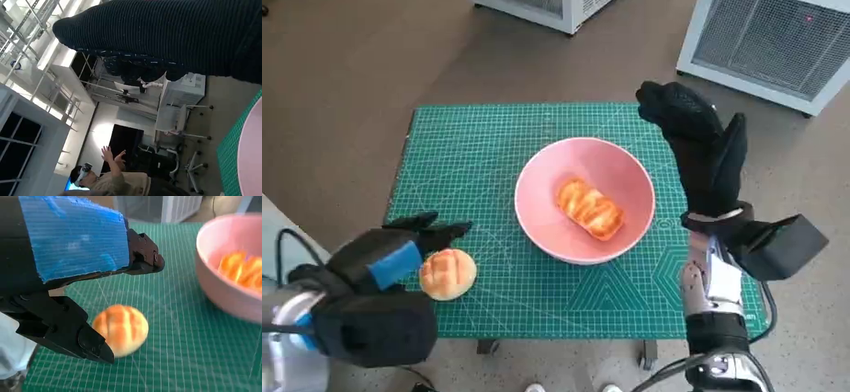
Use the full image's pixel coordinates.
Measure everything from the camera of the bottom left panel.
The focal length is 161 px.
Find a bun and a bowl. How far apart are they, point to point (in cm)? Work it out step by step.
Bun: pixel (121, 329), depth ≈ 20.5 cm
Bowl: pixel (221, 290), depth ≈ 19.6 cm
Difference in the image plane ≈ 13.3 cm
Depth difference = 20.5 - 19.6 = 0.9 cm
Total distance = √(difference in the image plane² + depth difference²) = √(13.3² + 0.9²) = 13.3 cm
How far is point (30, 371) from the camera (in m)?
0.222
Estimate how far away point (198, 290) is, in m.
0.293
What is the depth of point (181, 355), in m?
0.223
